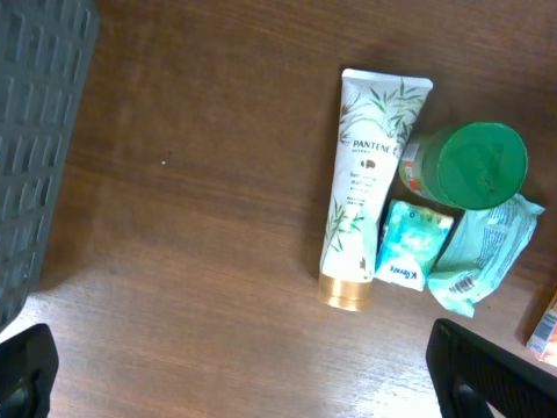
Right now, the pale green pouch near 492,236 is 12.6 inches from the gripper tips.
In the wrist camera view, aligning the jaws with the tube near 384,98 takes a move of 4.8 inches to the right and 0.6 inches up.
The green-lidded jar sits 9.9 inches from the gripper's fingertips.
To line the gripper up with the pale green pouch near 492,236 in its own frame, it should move 8.6 inches to the right and 3.7 inches down.
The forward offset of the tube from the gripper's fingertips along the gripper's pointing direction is 10.4 inches.
